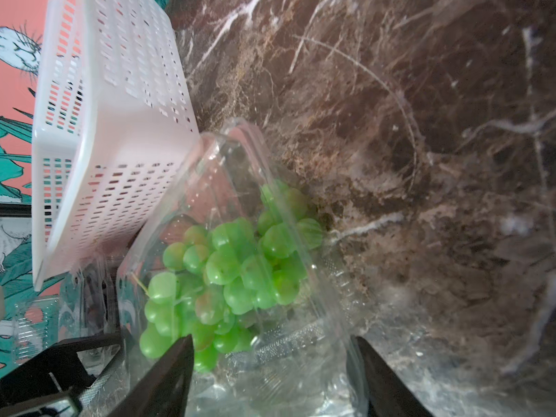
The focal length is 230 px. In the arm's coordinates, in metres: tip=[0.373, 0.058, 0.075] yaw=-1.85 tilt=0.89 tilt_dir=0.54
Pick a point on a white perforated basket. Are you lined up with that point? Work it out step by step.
White perforated basket: at (111, 108)
Going straight down, the gripper lands at: (337, 313)
Gap right in the image ≈ -0.100 m
Gap up in the image ≈ 0.115 m
Image right, in the arm's axes = (cos(yaw), sin(yaw)) = (cos(-1.85), sin(-1.85)) = (-0.276, -0.961)
Image up, in the arm's axes = (-sin(yaw), cos(yaw)) = (0.961, -0.276)
Move = gap right × image right + gap up × image up = -0.100 × (-0.276, -0.961) + 0.115 × (0.961, -0.276) = (0.138, 0.064) m
Goal = tip + move = (0.373, 0.058) + (0.138, 0.064) = (0.511, 0.122) m
Distance to move = √(0.138² + 0.064²) = 0.152 m
Lined up (within 0.02 m)? 0.152 ≥ 0.02, so no
